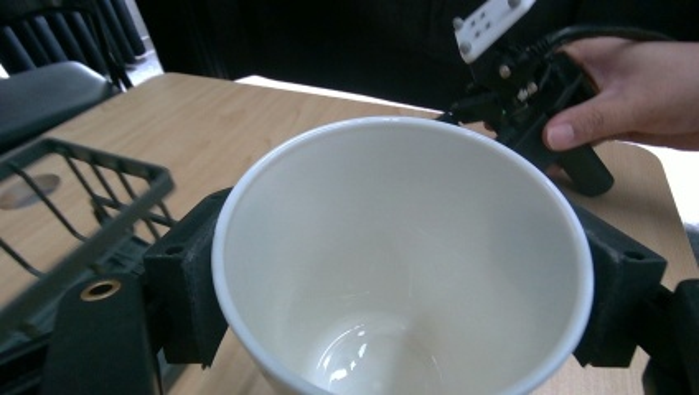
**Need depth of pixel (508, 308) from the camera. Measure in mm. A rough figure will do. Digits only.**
84

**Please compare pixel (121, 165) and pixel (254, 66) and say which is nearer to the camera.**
pixel (121, 165)

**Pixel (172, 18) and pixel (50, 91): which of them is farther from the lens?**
pixel (172, 18)

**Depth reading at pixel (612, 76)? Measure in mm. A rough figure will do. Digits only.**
213

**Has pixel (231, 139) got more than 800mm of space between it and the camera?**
No.

